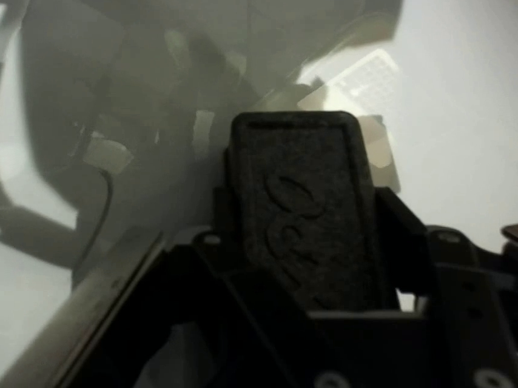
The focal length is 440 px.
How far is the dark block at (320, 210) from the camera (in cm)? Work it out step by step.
True size ≈ 4.8 cm
Edges: (238, 226), (375, 200)
Size in the image = √((375 − 238)² + (226 − 200)²) = 139 px
Depth = focal length × true size / size in the image = 440 × 4.8 / 139 = 15.2 cm
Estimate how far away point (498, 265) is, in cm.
11.9
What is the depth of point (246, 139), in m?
0.158
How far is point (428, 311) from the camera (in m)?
0.098
